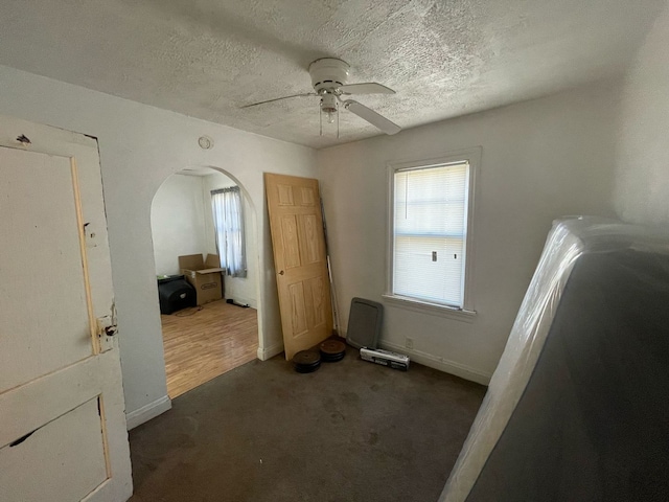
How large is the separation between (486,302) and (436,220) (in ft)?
2.92

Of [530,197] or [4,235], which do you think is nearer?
[4,235]

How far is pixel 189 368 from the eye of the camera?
9.50 feet

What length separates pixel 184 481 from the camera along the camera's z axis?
164 cm

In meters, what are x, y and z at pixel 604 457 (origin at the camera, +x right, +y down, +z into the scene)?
(0.37, 0.28, 0.36)

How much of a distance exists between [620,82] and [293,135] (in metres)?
2.57

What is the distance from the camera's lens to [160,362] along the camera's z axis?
2250 millimetres

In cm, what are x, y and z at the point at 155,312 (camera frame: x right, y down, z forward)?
(-146, 50, 219)

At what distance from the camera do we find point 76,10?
1.12 m

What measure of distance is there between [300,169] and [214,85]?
1.59 metres

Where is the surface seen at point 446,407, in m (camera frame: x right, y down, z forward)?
(0.94, 1.30, 2.23)

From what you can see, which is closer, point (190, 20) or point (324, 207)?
point (190, 20)

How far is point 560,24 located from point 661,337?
158 cm

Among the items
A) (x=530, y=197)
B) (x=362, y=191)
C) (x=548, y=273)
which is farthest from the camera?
(x=362, y=191)

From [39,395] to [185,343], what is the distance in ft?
8.01

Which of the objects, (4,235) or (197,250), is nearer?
(4,235)

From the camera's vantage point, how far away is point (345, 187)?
3256 millimetres

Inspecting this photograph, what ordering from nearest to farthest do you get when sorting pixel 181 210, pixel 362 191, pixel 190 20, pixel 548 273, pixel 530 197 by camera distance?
pixel 548 273
pixel 190 20
pixel 530 197
pixel 362 191
pixel 181 210

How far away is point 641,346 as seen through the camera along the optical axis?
34 centimetres

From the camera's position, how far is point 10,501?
3.73 ft

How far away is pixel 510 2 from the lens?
111 centimetres

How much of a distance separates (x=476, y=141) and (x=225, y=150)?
90.2 inches

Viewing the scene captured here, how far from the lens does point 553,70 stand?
1643 mm
